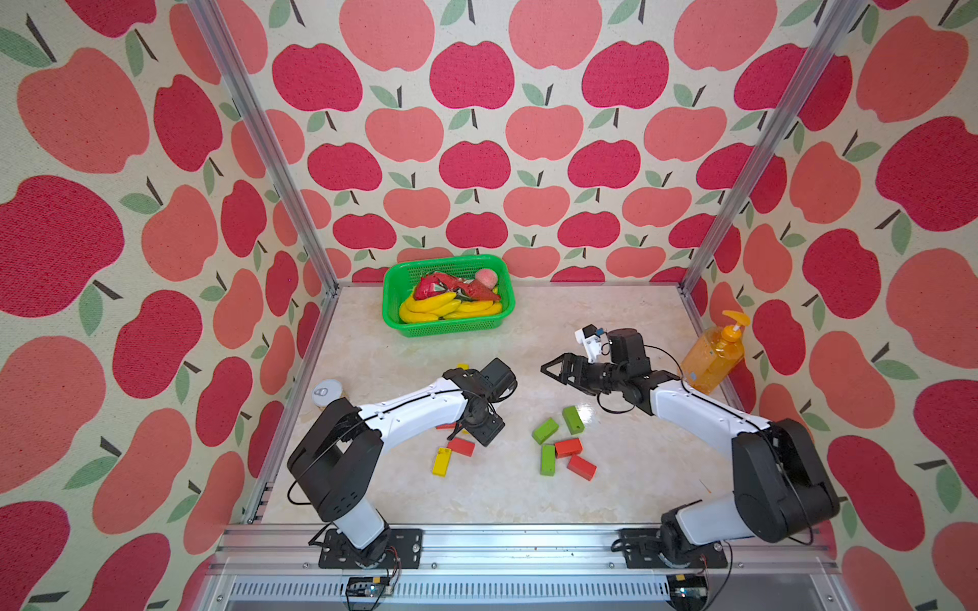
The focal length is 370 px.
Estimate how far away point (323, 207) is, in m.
1.053
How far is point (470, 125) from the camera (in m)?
0.900
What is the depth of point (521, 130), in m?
0.909
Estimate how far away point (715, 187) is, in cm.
101.0
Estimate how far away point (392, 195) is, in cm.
102.4
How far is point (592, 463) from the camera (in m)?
0.859
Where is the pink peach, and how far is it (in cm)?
(489, 277), 116.0 cm
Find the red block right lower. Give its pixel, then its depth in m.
(579, 467), 0.846 m
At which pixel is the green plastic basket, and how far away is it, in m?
(400, 277), 1.152 m
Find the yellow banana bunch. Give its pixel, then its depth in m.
(428, 309), 1.073 m
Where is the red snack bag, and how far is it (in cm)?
(434, 284), 110.9 cm
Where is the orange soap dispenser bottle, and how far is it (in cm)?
(709, 360), 87.3 cm
